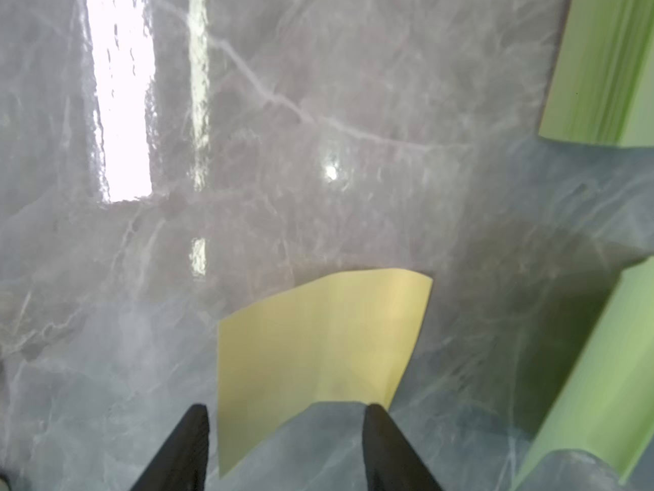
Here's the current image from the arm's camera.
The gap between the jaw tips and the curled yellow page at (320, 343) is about 0.030 meters.
